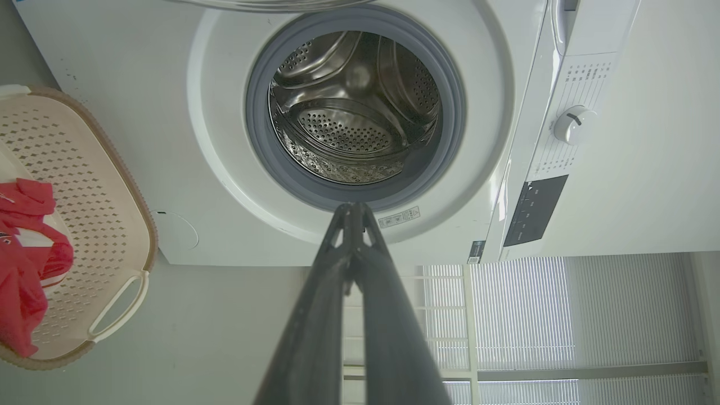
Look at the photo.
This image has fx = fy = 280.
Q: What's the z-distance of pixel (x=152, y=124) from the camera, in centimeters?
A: about 44.4 cm
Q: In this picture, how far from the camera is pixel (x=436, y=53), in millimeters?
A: about 381 mm
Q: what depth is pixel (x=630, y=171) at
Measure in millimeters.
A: about 497 mm
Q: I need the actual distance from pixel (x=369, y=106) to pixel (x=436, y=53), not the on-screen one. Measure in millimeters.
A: about 430 mm
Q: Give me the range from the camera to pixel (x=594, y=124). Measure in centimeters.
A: about 41.3 cm
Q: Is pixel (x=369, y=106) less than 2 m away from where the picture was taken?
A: yep
